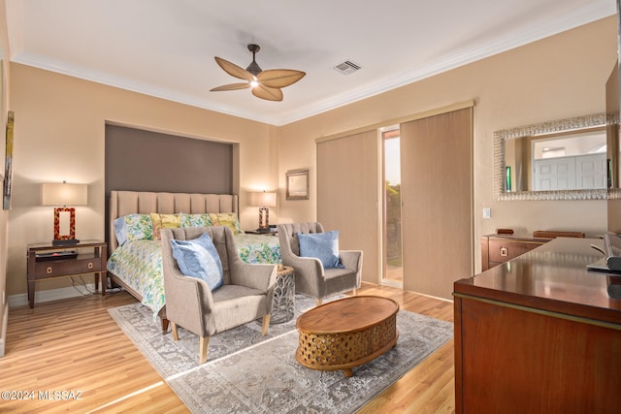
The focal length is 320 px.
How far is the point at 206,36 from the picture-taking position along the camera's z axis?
3.37m

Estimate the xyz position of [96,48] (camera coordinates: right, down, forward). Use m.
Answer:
(-2.46, -1.82, 3.65)

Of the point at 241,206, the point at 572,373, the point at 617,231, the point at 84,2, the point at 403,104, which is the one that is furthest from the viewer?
the point at 241,206

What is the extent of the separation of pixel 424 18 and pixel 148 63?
10.7 ft

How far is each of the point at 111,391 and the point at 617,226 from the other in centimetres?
287

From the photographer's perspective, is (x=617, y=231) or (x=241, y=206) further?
(x=241, y=206)

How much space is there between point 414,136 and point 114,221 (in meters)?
4.26

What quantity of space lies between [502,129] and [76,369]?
4.44 m

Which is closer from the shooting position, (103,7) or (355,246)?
(103,7)

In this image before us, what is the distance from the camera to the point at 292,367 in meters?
2.24

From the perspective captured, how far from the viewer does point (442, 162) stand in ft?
13.0

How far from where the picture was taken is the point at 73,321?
10.6ft

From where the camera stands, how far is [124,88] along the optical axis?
4527 mm

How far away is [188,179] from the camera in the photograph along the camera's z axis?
5.46 m

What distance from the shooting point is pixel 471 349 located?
0.86m

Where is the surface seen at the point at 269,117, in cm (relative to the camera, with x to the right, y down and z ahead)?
(-81, -176, 625)

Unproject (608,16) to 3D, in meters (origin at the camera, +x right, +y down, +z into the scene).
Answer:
(2.67, -1.70, 2.85)

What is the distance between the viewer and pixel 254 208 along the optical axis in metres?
6.14

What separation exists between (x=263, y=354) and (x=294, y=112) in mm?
4574

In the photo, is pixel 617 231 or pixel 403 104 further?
pixel 403 104

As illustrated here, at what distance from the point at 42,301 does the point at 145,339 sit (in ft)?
7.02

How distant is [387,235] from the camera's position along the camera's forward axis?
5324 mm

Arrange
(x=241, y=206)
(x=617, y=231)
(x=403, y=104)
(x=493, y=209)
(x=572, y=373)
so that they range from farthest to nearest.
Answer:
(x=241, y=206), (x=403, y=104), (x=493, y=209), (x=617, y=231), (x=572, y=373)
